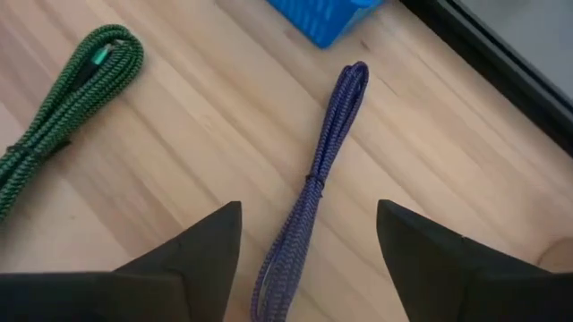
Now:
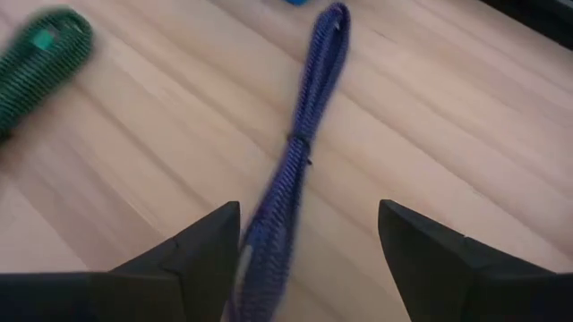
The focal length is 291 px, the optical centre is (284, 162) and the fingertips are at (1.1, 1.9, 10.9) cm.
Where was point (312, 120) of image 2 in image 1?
[329, 163]
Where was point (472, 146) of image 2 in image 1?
[447, 195]
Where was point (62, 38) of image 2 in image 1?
[115, 57]
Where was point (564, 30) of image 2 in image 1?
[527, 105]
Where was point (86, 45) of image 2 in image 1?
[136, 64]
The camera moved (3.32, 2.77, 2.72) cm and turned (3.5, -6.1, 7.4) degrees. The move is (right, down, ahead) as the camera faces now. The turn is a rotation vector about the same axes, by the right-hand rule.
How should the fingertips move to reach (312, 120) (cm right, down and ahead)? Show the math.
Same point in image 1: (329, 163)
Lens distortion: small
Without the rotation = (329, 163) rotated by (-3.5, 6.1, -7.4) degrees = (362, 173)
Parallax in y = 173 − 120 = 53 px
Pixels from centre = 173 − 162 = 11 px
Depth = (focal length × move down − pixels from centre × move ahead) / parallax = (291 × 2.77 − 11 × 2.72) / 53 = (806.07 − 29.92) / 53 = 776.15 / 53 = 14.6 cm
Right of the camera = (x − centre x) × depth / focal length = (312 − 284) × 14.6 / 291 = 1.4 cm
Down from the camera = (y − centre y) × depth / focal length = (120 − 162) × 14.6 / 291 = -2.1 cm
From the fingertips = (right, down, depth) − fingertips = (1.4, -2.1, 14.6) − (1.1, 1.9, 10.9) = (0.3, -4.0, 3.7) cm
Between the fingers? no
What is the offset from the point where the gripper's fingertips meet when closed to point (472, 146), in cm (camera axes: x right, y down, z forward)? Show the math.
Same point in image 1: (447, 195)
Lens distortion: small
Without the rotation = (447, 195) rotated by (-3.5, 6.1, -7.4) degrees = (496, 191)
Parallax in y = 191 − 146 = 45 px
Pixels from centre = 191 − 162 = 29 px
Depth = (focal length × move down − pixels from centre × move ahead) / parallax = (291 × 2.77 − 29 × 2.72) / 45 = (806.07 − 78.88) / 45 = 727.19 / 45 = 16.2 cm
Right of the camera = (x − centre x) × depth / focal length = (472 − 284) × 16.2 / 291 = 10.5 cm
Down from the camera = (y − centre y) × depth / focal length = (146 − 162) × 16.2 / 291 = -0.9 cm
From the fingertips = (right, down, depth) − fingertips = (10.5, -0.9, 16.2) − (1.1, 1.9, 10.9) = (9.4, -2.8, 5.3) cm
Between the fingers? no
